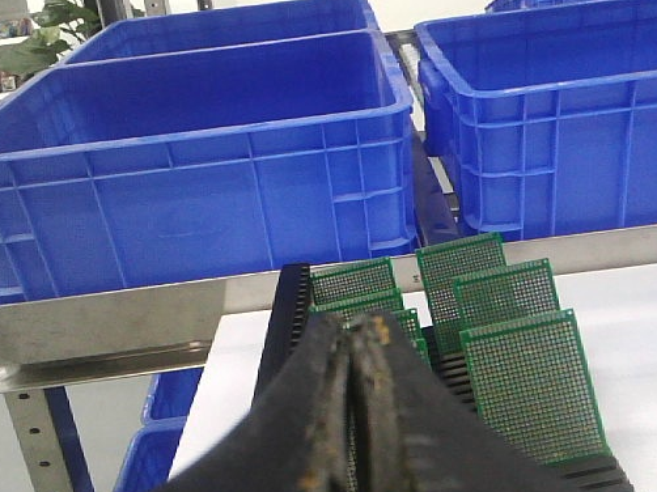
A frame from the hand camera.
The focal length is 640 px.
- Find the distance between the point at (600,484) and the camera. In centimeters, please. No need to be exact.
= 31
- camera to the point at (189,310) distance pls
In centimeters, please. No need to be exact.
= 62
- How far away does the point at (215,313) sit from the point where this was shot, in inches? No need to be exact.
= 24
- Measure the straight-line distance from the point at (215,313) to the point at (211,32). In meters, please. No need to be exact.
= 0.65
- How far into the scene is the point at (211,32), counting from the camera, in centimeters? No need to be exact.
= 109
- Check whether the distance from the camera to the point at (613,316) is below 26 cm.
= No.
